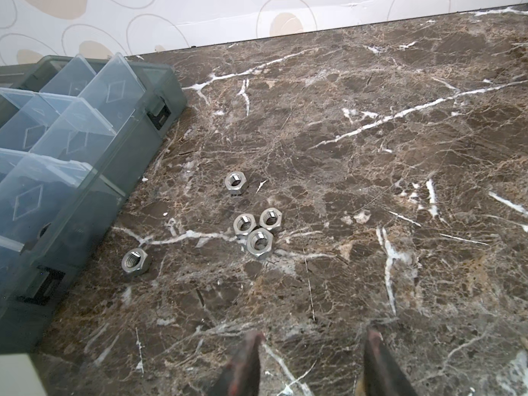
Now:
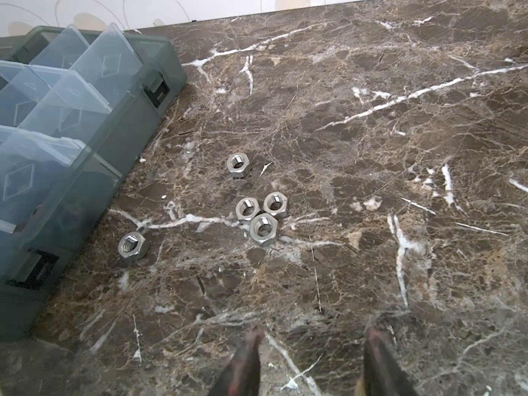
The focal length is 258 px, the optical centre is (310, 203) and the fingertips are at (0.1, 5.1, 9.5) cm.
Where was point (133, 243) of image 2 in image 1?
[135, 259]
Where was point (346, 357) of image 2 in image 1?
[338, 364]
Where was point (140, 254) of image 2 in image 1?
[143, 269]
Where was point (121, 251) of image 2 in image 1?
[124, 267]
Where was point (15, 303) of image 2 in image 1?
[24, 318]
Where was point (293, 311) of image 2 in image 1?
[288, 321]
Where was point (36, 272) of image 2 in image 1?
[44, 289]
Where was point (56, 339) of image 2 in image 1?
[61, 353]
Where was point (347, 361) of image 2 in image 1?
[340, 367]
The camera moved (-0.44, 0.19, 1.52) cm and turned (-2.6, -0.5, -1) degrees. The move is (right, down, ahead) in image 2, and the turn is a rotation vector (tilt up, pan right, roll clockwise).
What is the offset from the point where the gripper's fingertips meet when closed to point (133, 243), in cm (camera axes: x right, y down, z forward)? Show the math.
Match in image 1: (135, 259)
Lens distortion: small
With the camera's turn undone = (135, 259) rotated by (2.6, 0.5, 1) degrees = (139, 244)
Disparity in x = 139 − 133 = 6 px, too small to triangulate
Depth by eye ≈ 23.2 cm
Right of the camera ≈ -16.0 cm
Down from the camera ≈ 3.4 cm
Offset = (right, down, depth) − fingertips = (-16.0, 3.4, 23.2) − (0.1, 5.1, 9.5) = (-16.1, -1.7, 13.7) cm
Between the fingers? no
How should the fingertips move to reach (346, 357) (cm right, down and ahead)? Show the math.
Match in image 1: (338, 364)
Lens distortion: small
With the camera's turn undone = (338, 364) rotated by (2.6, 0.5, 1) degrees = (337, 349)
Disparity in x = 337 − 346 = -9 px, too small to triangulate
Depth by eye ≈ 18.1 cm
Right of the camera ≈ 2.5 cm
Down from the camera ≈ 10.2 cm
Offset = (right, down, depth) − fingertips = (2.5, 10.2, 18.1) − (0.1, 5.1, 9.5) = (2.4, 5.1, 8.6) cm
Between the fingers? no
